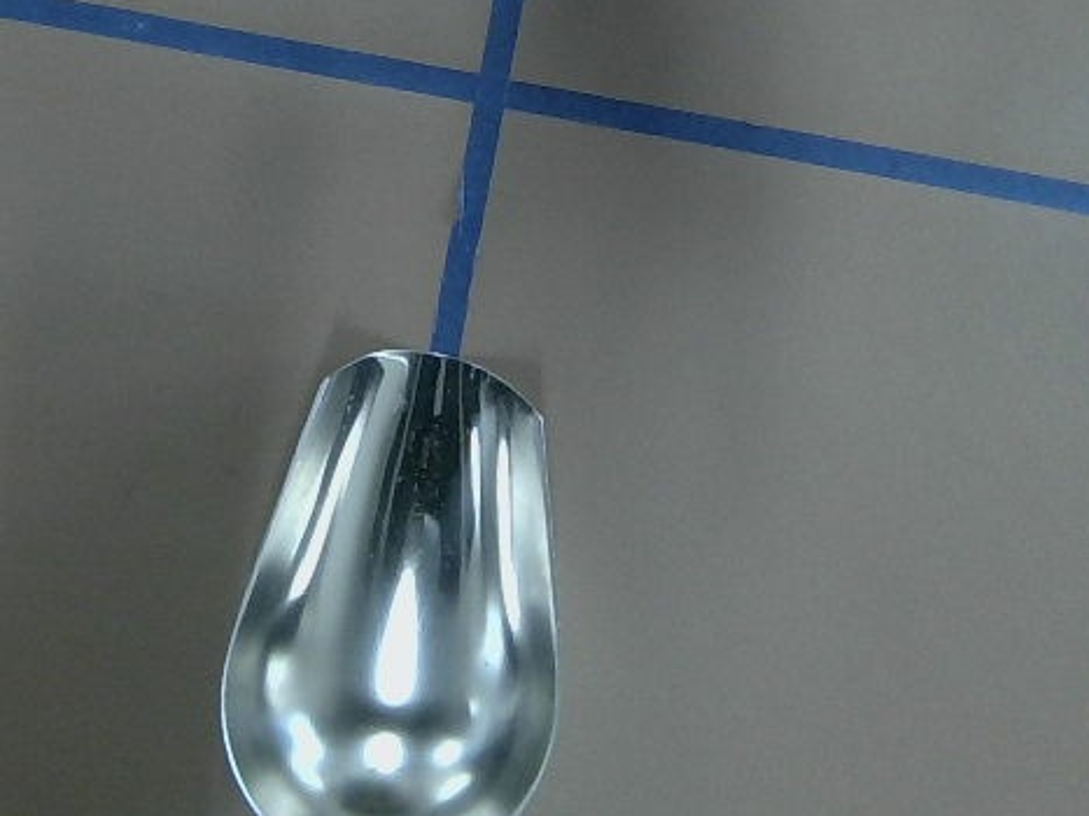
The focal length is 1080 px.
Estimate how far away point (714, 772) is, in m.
0.346
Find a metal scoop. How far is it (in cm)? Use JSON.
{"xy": [392, 649], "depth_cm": 31.7}
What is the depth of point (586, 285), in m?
0.354
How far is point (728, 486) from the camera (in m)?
0.351
